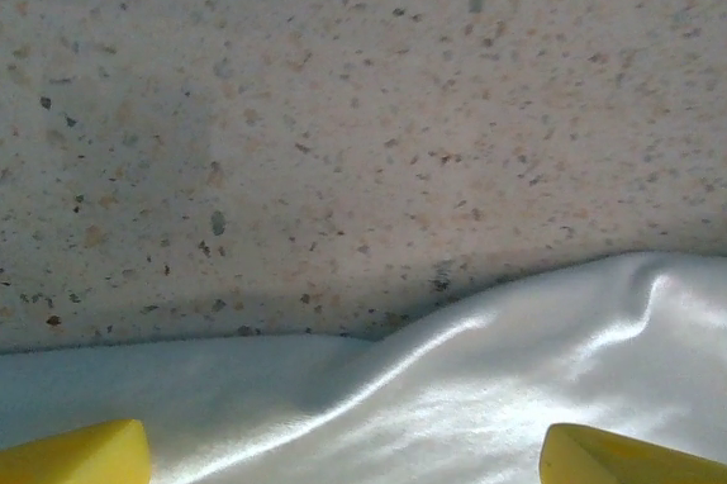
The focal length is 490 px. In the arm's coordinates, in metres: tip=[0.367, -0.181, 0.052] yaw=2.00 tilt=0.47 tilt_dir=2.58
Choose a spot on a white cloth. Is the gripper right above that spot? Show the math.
White cloth: at (438, 445)
Where the gripper would land: (285, 368)
Gap right in the picture ~ 0.048 m
Gap up in the picture ~ -0.034 m
Picture right, in the arm's axes = (cos(yaw), sin(yaw)) = (cos(2.00), sin(2.00)) = (-0.416, 0.909)
Picture up, in the arm's axes = (-sin(yaw), cos(yaw)) = (-0.909, -0.416)
Move = gap right * picture right + gap up * picture up = 0.048 * (-0.416, 0.909) + (-0.034) * (-0.909, -0.416) = (0.011, 0.058) m
New position = tip + move = (0.367, -0.181) + (0.011, 0.058) = (0.378, -0.123) m
Length of the move = sqrt(0.011**2 + 0.058**2) = 0.059 m
Lined up (within 0.02 m)? 0.059 >= 0.02, so no
